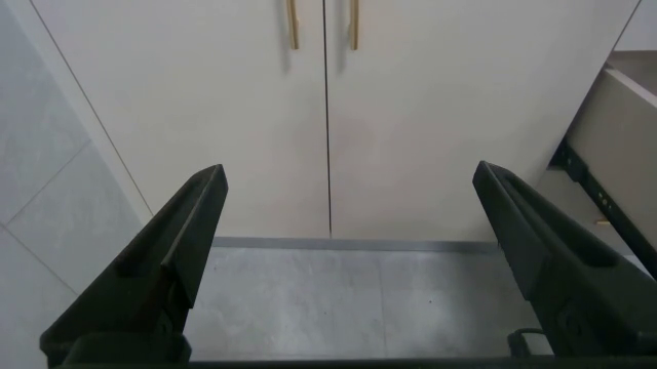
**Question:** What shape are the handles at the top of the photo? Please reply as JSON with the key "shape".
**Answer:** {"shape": "straight thin bar"}

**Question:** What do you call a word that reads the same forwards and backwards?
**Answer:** A palindrome

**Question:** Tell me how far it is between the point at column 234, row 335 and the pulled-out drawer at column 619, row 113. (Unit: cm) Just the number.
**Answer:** 77.6

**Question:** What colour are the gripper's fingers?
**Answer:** Black

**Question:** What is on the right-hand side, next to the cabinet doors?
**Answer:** An open drawer is next to the cabinet doors on the right.

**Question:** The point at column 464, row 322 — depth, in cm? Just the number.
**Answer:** 72.5

